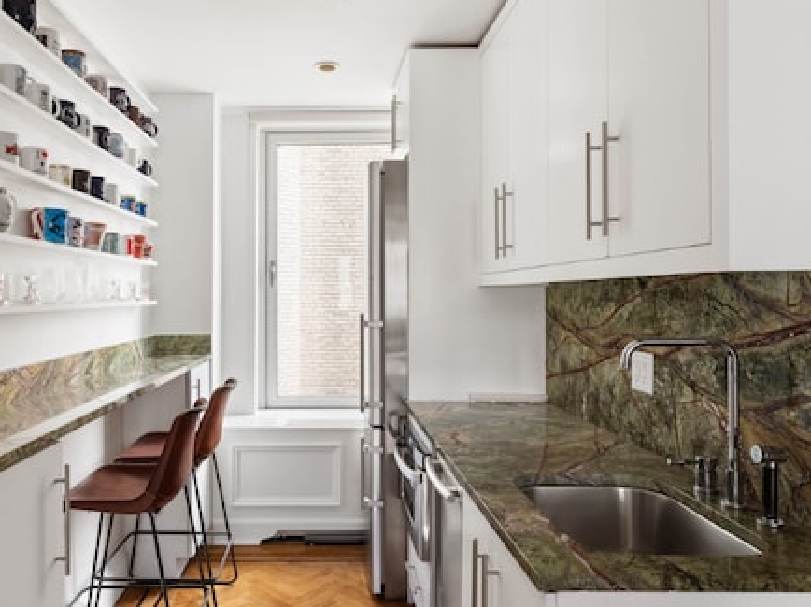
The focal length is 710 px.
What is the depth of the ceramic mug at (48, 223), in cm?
242.0
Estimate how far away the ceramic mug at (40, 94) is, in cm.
228.3
